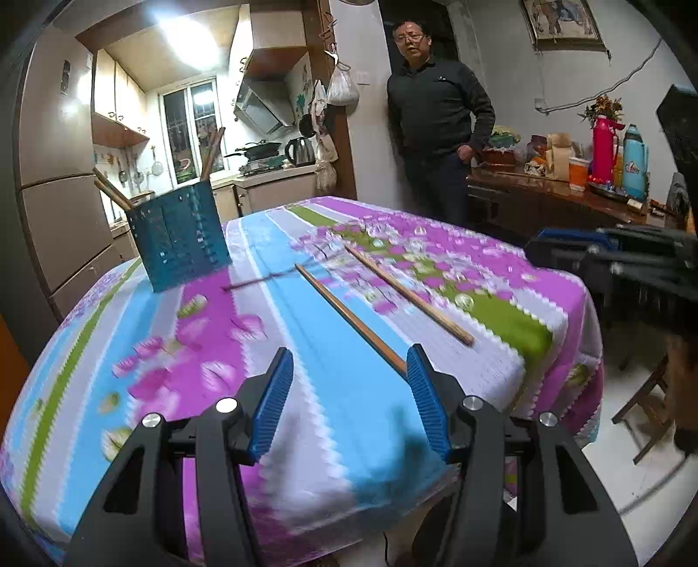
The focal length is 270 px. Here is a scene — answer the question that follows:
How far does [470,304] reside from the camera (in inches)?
8.52

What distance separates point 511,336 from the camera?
0.17 m

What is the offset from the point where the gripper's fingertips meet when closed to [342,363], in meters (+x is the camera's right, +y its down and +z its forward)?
(-0.005, 0.017, 0.050)

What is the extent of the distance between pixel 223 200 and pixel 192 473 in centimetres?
297.5

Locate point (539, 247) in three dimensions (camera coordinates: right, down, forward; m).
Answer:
(0.114, -0.025, 0.131)

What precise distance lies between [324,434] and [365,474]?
34mm

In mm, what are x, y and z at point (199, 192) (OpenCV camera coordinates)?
(-214, -137, 321)

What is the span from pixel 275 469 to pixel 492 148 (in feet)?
6.95

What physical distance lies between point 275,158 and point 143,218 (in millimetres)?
1906

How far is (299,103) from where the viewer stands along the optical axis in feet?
5.56

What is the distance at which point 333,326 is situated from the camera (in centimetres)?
22.0

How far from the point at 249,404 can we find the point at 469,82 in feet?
4.66

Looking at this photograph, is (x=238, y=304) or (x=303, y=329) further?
(x=238, y=304)

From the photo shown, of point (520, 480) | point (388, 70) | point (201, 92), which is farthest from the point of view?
point (201, 92)

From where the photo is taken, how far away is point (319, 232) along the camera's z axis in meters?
0.44

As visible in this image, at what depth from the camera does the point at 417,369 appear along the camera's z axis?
0.11 metres

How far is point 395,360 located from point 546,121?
217.7 centimetres

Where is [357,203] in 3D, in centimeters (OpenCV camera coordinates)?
(1.9, -21.0, 64.1)

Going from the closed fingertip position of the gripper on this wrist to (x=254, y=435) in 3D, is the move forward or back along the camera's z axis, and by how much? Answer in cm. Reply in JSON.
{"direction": "back", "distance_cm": 6.4}

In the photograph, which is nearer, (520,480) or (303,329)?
(520,480)

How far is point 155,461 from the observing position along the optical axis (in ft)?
0.15

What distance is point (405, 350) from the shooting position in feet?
0.60

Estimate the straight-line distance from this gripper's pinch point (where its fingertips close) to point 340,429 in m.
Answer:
0.04

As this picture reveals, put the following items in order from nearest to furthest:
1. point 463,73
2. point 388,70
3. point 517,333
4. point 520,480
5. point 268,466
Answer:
point 520,480, point 268,466, point 517,333, point 463,73, point 388,70

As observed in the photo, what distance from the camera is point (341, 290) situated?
26.9cm

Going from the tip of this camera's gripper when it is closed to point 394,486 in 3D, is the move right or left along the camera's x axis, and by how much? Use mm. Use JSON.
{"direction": "right", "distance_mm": 23}

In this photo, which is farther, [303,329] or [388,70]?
[388,70]
